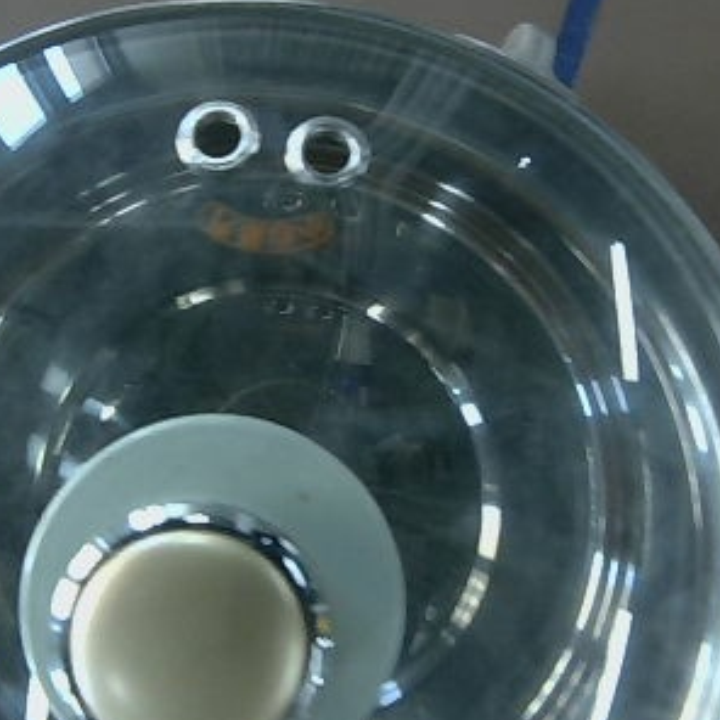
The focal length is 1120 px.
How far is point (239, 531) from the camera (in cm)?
16.5
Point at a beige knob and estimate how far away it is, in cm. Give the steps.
Pixel: (186, 626)
Edge pixels: (71, 648), (307, 648)
Apparent span = 307 - 71 = 236 px
Real span ≈ 3.4 cm
Depth = focal length × real span / apparent span = 1120 × 3.4 / 236 = 16.1 cm
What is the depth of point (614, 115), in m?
0.359
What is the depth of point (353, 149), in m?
0.239
